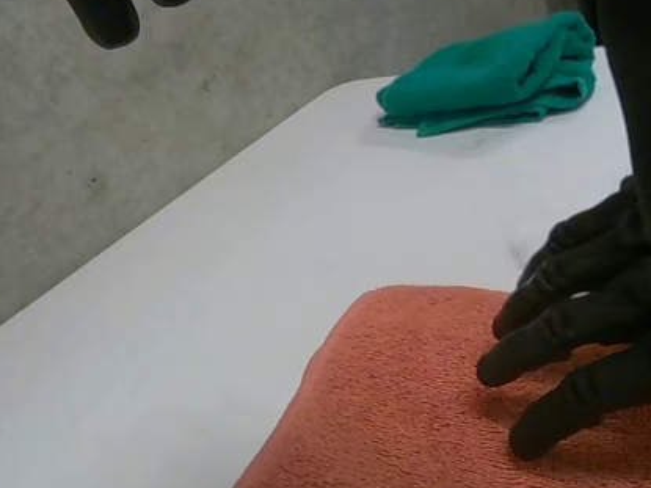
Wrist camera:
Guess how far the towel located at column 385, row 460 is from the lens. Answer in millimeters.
252 mm.
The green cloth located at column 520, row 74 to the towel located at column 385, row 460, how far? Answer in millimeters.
424 mm.
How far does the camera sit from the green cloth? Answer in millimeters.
585 mm.
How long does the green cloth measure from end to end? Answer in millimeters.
238 mm.
